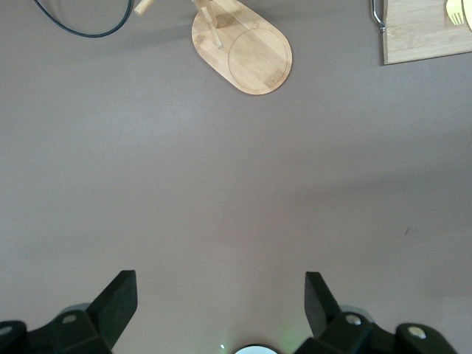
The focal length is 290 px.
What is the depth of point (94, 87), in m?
0.613
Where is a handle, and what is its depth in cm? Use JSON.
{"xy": [379, 20], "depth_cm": 55.5}
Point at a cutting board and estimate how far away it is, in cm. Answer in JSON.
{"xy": [253, 59], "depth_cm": 57.7}
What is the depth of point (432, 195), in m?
0.616
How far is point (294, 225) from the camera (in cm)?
64.4
